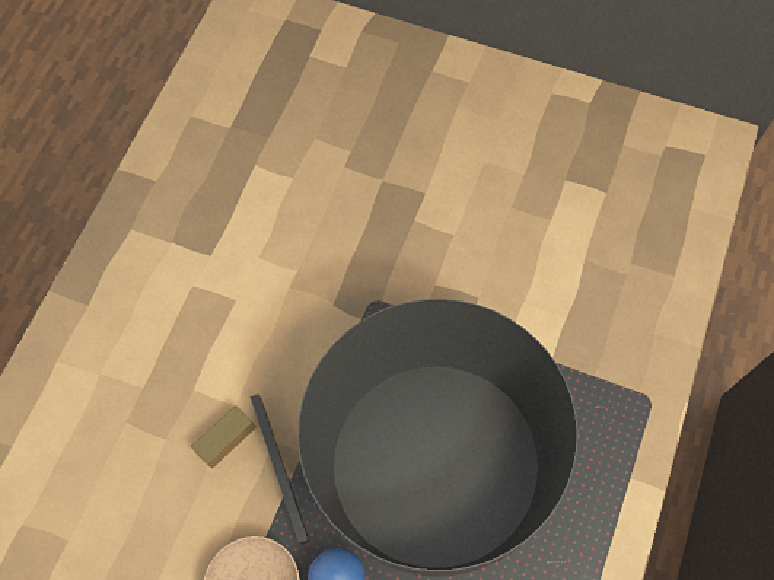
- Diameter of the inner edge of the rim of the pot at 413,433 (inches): 9.7 inches
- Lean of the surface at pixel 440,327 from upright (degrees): 4°
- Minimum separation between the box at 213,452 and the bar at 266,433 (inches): 0.2 inches
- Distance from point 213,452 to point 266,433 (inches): 2.2 inches
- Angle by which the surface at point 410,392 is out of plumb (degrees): 90°
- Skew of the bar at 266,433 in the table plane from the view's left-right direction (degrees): 70°
